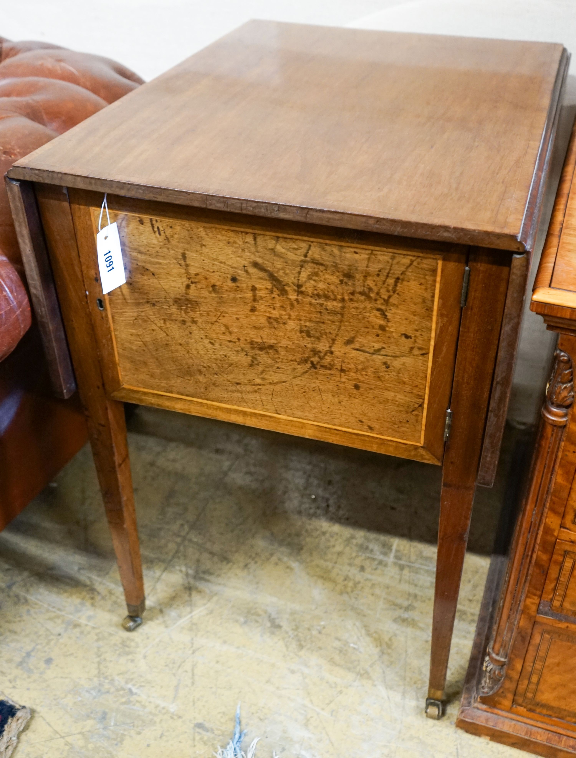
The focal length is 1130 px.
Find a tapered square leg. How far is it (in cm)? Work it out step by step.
Pixel: (464, 452)
Endpoints: (433, 718), (487, 251)
Size in pixels = sqrt((487 - 433)^2 + (718 - 251)^2) = 470 px
Real size: about 58.0 cm
Distance from the camera = focal length * real size / size in pixels = 1130 * 58.0 / 470 = 139.4 cm
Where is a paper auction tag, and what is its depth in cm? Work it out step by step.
Pixel: (110, 258)
Endpoints: (108, 224), (111, 291)
Size in pixels = sqrt((111 - 108)^2 + (291 - 224)^2) = 67 px
Real size: about 8.4 cm
Distance from the camera = focal length * real size / size in pixels = 1130 * 8.4 / 67 = 141.7 cm
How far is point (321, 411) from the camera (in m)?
1.456
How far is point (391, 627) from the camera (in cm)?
184.6
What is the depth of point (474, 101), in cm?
155.0
